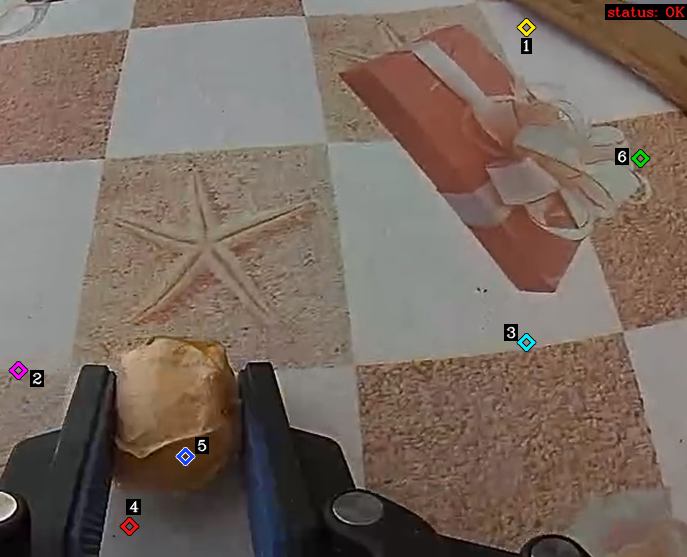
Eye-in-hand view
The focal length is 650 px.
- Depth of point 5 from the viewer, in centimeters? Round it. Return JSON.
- {"estimate_cm": 10}
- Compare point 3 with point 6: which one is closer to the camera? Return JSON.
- {"estimate": "point 3"}
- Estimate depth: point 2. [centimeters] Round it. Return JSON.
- {"estimate_cm": 13}
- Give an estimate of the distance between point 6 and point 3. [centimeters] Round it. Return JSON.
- {"estimate_cm": 7}
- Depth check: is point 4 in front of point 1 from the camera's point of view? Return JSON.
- {"estimate": true}
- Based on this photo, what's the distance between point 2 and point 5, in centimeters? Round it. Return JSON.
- {"estimate_cm": 6}
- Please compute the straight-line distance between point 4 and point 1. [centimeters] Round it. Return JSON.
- {"estimate_cm": 19}
